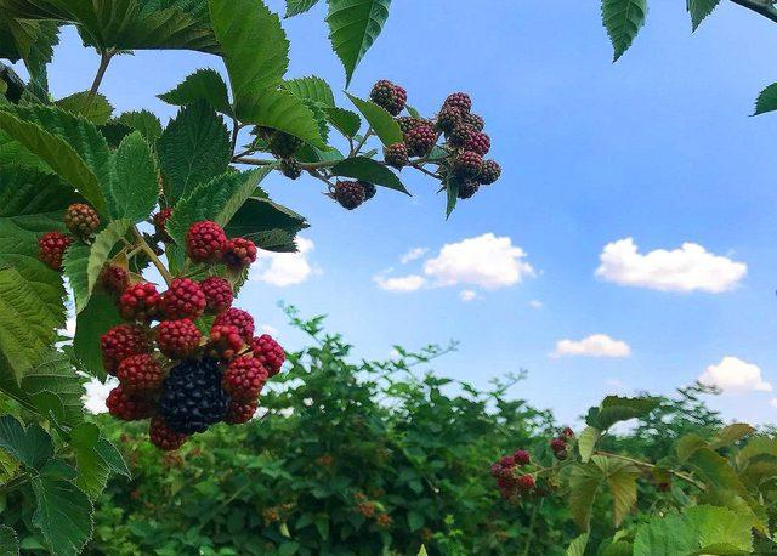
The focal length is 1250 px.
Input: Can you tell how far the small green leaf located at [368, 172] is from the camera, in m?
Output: About 0.598 m from the camera.
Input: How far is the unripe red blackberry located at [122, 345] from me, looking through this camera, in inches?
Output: Maybe 16.8 in.
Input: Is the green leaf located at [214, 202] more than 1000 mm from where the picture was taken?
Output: no
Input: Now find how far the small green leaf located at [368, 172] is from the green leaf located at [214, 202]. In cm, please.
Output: 15.8 cm
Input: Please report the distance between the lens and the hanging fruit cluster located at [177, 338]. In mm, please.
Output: Maybe 418 mm.
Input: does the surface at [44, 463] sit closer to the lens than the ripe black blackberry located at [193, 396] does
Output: no
